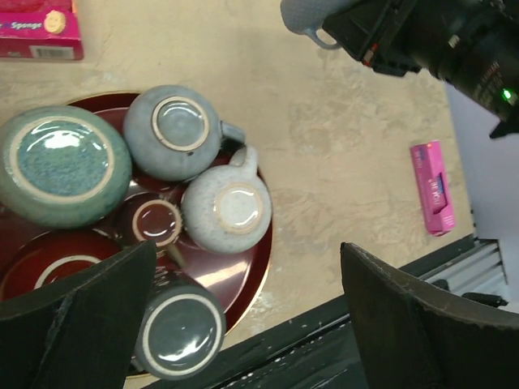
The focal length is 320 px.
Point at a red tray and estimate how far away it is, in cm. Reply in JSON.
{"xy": [235, 277], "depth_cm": 39.8}
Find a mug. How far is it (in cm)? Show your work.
Position in the image: (175, 133)
Edge pixels: (150, 90), (204, 169)
Size in the image = sqrt((204 - 150)**2 + (169 - 90)**2) = 96 px
Physical size ~ 9.0 cm
Depth = focal length * physical size / size in the image = 320 * 9.0 / 96 = 30.0 cm
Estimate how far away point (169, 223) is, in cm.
28.5
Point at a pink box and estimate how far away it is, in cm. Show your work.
Position in the image: (427, 158)
Edge pixels: (424, 143), (443, 234)
Size in the image = sqrt((443 - 424)**2 + (234 - 143)**2) = 93 px
Physical size ~ 16.6 cm
Depth = focal length * physical size / size in the image = 320 * 16.6 / 93 = 57.1 cm
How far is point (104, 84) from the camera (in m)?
0.352
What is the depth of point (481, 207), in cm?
67.5
